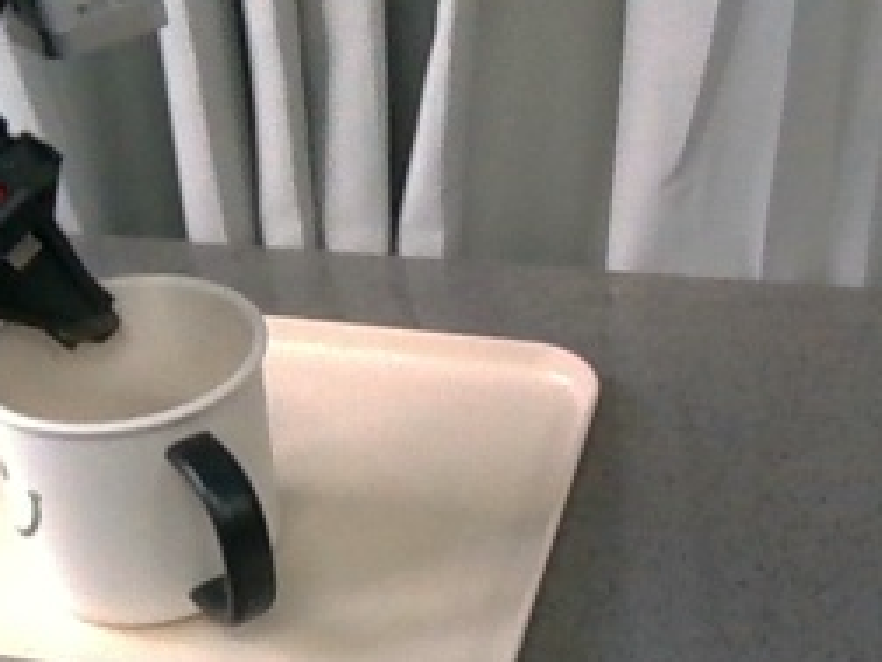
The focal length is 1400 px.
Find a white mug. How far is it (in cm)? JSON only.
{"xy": [131, 436], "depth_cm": 41.6}
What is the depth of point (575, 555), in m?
0.502
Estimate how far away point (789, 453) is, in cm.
55.7
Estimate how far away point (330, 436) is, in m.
0.570
